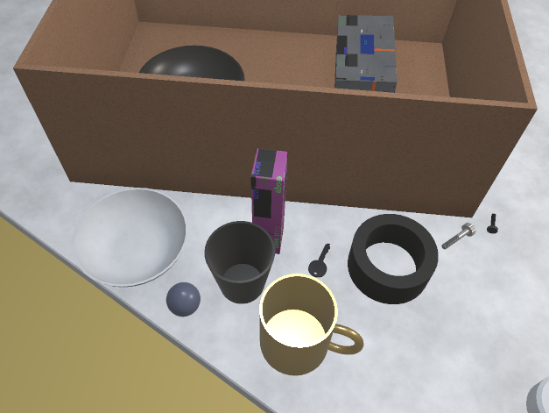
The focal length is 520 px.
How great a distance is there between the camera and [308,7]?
936mm

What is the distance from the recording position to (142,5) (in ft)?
3.167

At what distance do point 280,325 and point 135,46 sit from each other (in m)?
0.601

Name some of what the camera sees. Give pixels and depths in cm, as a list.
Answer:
- bolt [466,231]: 72.6 cm
- box [366,53]: 84.3 cm
- bowl [130,237]: 72.1 cm
- ball [183,299]: 63.1 cm

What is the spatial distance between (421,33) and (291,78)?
0.875 ft

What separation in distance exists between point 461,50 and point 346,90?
365 millimetres

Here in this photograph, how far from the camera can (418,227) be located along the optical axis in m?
0.687

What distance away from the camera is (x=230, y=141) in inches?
26.26

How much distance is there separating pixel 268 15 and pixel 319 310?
585 mm

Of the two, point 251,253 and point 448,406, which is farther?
point 251,253

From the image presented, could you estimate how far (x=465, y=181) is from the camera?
68.8 centimetres

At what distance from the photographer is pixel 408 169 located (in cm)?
67.9

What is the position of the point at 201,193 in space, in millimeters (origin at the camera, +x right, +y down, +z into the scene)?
(-109, -20, 770)

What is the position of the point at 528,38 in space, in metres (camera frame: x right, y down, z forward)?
(0.487, -0.322, 0.991)

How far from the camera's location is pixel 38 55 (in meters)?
0.636

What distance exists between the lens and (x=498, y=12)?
27.26 inches
